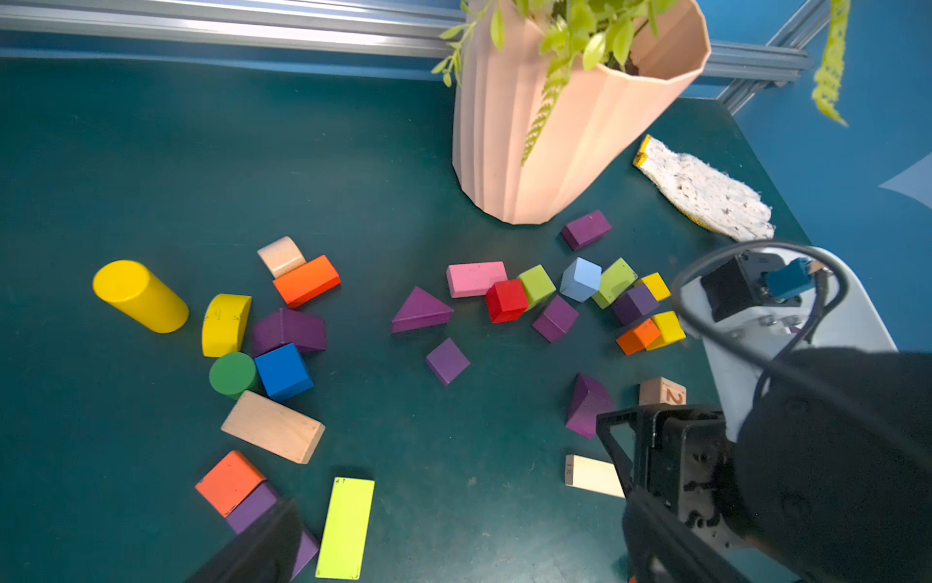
**Question:** If someone who confuses left with right were asked to point at the object on the right here, which would they point at, the flowerpot or the cube at (283, 371)?
**Answer:** the cube

**Question:** From the camera's angle, does the cube at (283, 371) head right if it's pushed at the flowerpot?
**Answer:** yes

